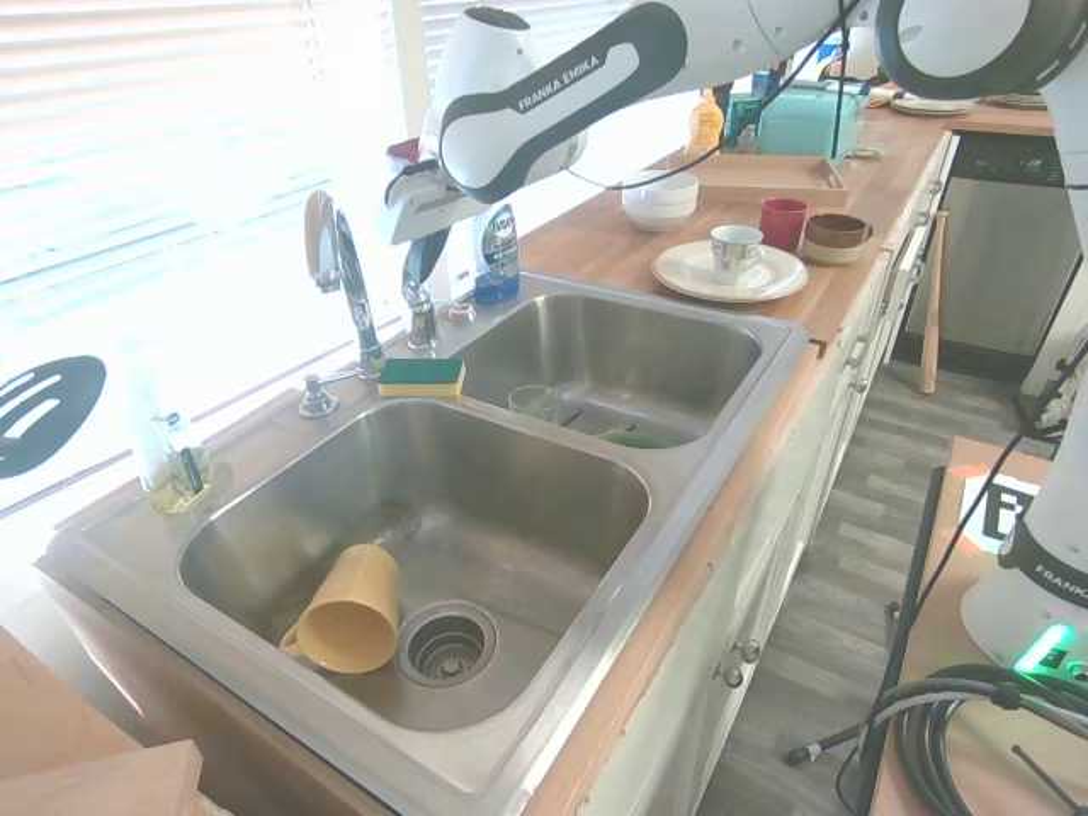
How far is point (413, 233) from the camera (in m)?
0.797
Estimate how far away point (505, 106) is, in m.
0.596
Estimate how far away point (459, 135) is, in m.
0.620
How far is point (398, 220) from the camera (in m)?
0.754
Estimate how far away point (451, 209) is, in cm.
82.8
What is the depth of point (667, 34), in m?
0.527
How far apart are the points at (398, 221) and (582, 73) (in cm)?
28.6
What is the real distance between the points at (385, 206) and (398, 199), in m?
0.021
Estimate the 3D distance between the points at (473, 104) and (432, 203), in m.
0.194
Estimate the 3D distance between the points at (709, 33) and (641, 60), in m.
0.056
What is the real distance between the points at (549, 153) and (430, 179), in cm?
16.9
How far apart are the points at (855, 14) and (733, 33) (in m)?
0.090
